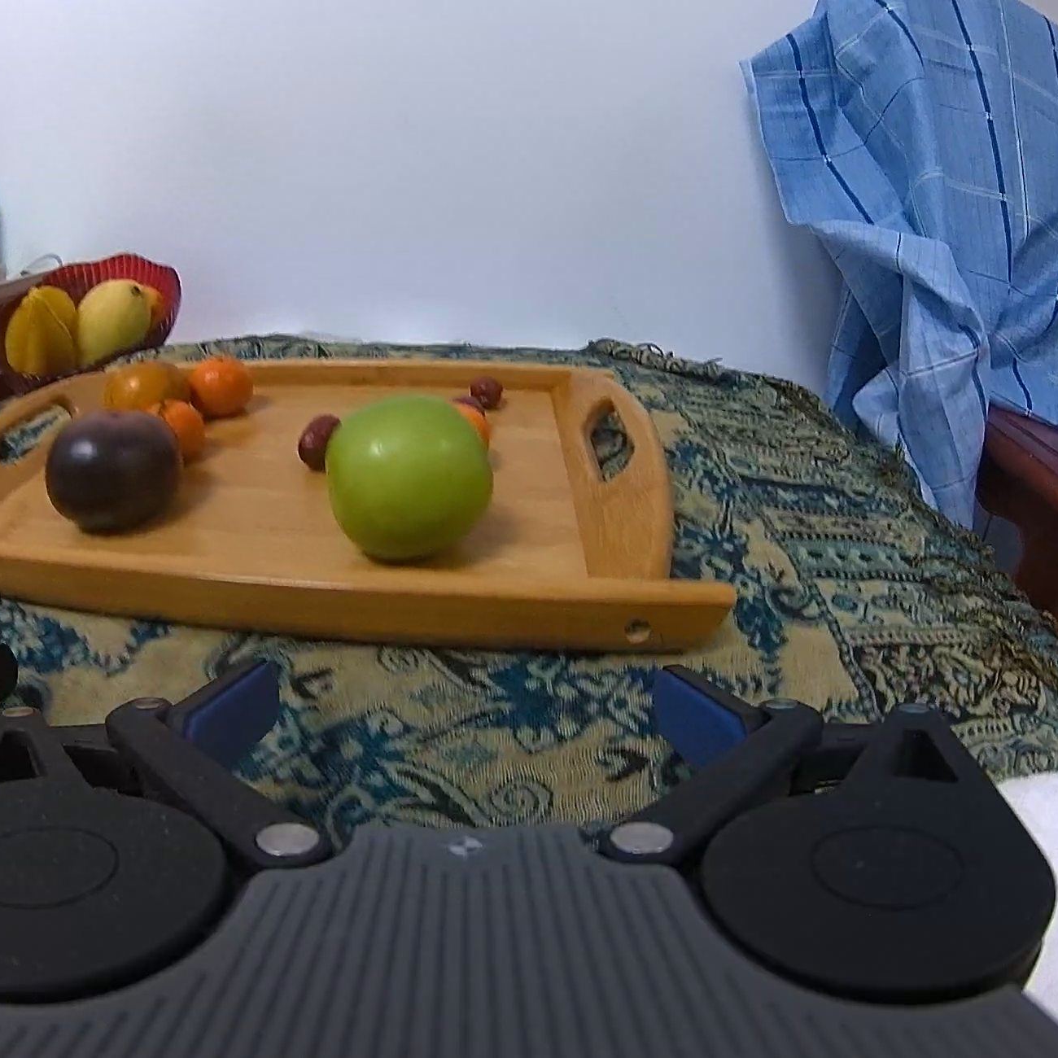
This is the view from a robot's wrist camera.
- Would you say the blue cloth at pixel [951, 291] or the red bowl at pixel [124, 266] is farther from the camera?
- the red bowl
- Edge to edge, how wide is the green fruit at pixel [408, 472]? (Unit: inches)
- 2.2 inches
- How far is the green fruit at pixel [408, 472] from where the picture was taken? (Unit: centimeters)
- 19.5 centimeters
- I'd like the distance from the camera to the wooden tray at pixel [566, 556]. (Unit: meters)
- 0.232 meters
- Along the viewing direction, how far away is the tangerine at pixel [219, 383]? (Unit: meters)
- 0.340 meters
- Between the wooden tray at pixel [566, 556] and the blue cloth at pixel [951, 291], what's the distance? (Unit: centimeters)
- 46.3 centimeters
